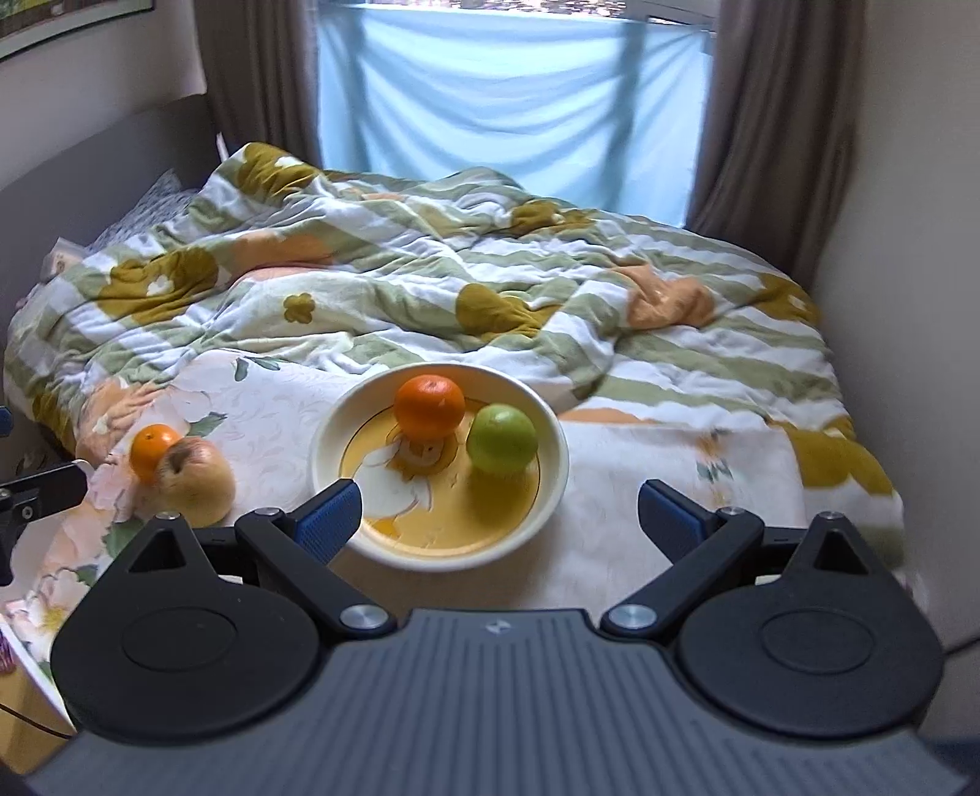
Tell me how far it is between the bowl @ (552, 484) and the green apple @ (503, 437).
49mm.
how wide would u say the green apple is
51mm.
